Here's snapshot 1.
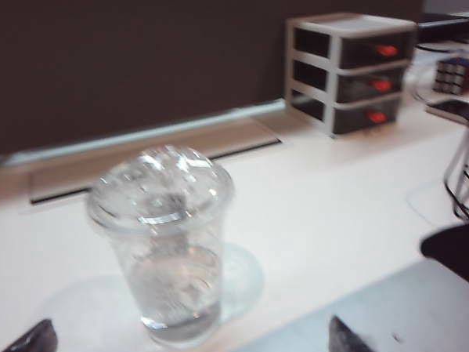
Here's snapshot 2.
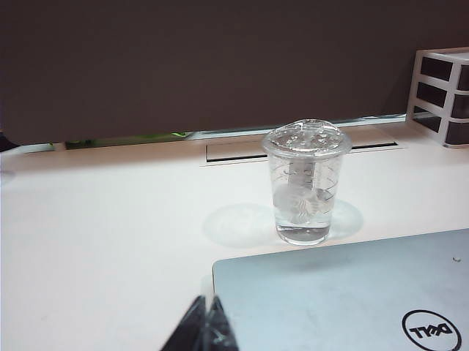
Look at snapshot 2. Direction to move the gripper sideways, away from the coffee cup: left.
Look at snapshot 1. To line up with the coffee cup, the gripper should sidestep left.
